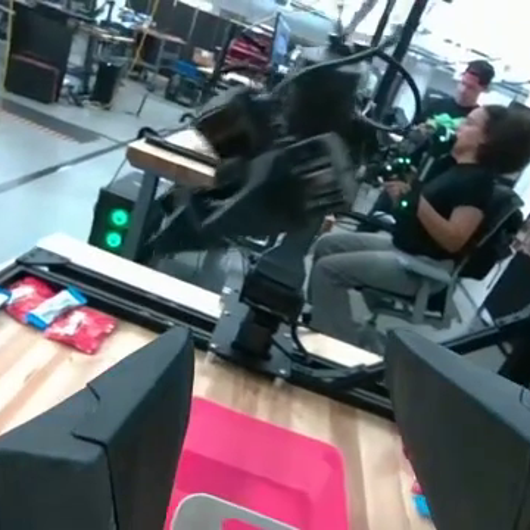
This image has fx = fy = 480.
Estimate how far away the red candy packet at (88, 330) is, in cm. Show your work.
True size ≈ 7.3 cm
Opposite edges: (57, 318), (106, 338)
Apparent size = √((106 − 57)² + (338 − 318)²) = 53 px
Depth = focal length × true size / apparent size = 480 × 7.3 / 53 = 66.1 cm
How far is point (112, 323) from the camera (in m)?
0.69
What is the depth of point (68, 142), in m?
4.32
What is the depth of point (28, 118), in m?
4.55
